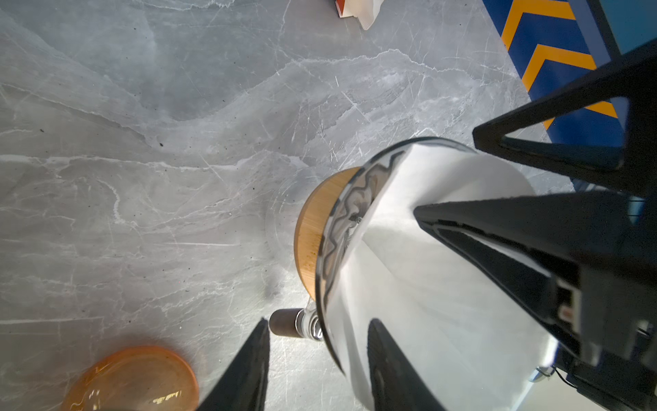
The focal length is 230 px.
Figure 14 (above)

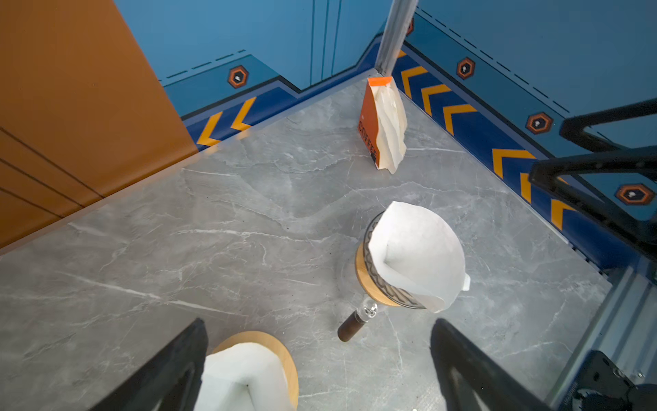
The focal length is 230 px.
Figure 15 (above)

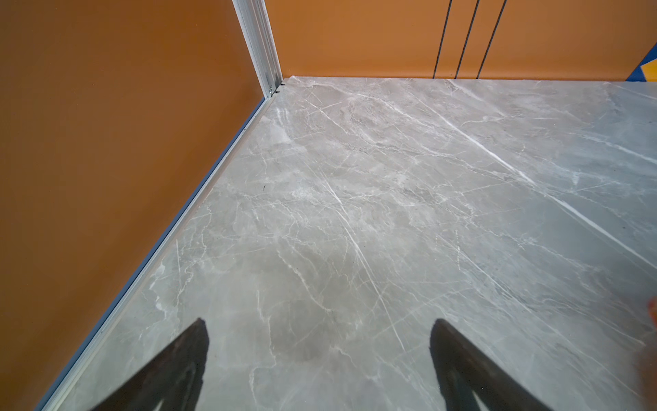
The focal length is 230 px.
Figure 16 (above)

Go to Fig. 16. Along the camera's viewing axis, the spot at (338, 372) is 7.3 inches out.
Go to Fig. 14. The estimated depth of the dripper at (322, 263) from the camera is 3.4 inches.
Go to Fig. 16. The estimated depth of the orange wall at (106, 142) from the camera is 9.7 inches.
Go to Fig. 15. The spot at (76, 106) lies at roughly 13.6 inches from the camera.
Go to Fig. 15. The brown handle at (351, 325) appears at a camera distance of 12.8 inches.
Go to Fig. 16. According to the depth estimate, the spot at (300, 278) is 9.2 inches from the camera.
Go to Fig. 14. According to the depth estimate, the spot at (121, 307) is 8.5 inches from the camera.
